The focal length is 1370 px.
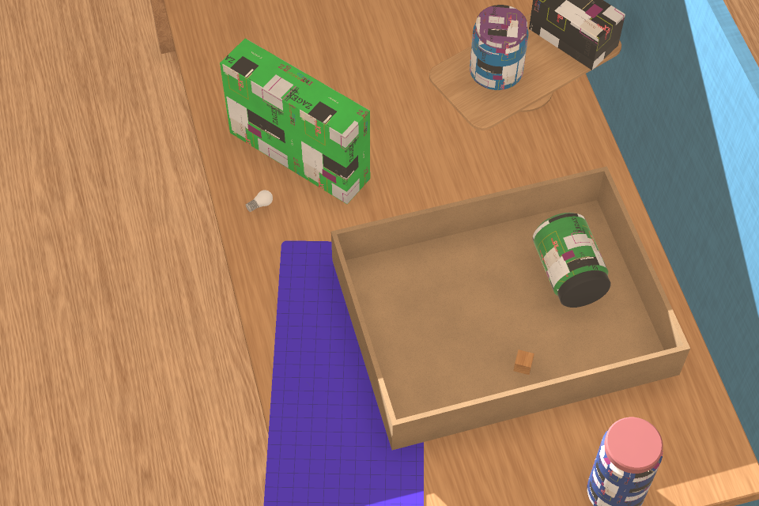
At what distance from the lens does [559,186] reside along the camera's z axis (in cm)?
191.3

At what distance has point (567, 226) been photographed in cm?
185.6

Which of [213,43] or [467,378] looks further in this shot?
[213,43]

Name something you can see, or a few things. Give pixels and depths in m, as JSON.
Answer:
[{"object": "bulb", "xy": [260, 201], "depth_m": 1.956}]

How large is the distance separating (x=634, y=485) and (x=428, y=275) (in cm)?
43.8

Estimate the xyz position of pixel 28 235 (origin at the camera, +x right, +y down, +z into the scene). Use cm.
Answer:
(-68.1, -3.5, 265.9)

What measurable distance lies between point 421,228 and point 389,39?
1.260 ft

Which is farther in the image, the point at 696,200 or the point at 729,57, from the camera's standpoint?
the point at 696,200

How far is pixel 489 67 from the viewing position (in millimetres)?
1957

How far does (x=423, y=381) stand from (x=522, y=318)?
16.7 centimetres

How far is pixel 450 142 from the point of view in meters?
2.04

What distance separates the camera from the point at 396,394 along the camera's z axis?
1808 millimetres

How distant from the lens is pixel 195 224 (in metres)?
2.67

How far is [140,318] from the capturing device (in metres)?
2.56

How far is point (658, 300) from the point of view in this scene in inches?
71.57

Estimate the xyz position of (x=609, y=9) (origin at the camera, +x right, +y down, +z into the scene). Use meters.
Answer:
(0.334, -0.354, 1.992)

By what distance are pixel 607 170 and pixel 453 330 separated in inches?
12.44

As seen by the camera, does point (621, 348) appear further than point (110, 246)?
No
